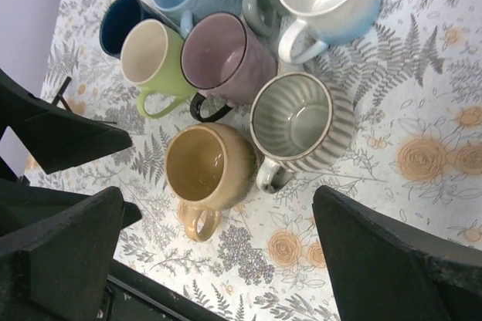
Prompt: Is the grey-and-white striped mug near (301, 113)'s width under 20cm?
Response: yep

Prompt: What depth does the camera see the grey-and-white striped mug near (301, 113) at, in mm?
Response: approx. 390mm

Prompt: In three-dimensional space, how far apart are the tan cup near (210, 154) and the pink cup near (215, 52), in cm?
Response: approx. 13.4cm

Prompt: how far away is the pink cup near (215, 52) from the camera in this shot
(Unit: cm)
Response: approx. 43.2cm

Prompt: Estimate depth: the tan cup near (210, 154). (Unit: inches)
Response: approx. 16.1in

